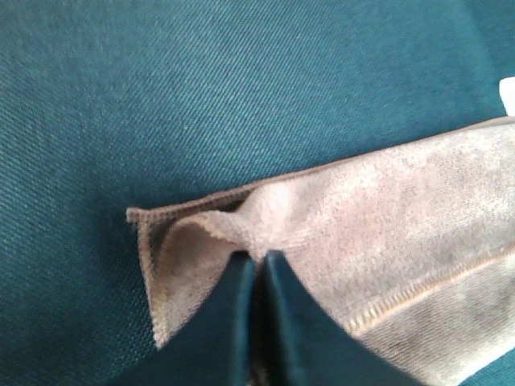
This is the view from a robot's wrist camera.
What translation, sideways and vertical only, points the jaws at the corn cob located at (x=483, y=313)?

Not in the image.

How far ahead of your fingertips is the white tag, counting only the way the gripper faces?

17.1 centimetres.

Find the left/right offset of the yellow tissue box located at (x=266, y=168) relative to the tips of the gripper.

No yellow tissue box in view.

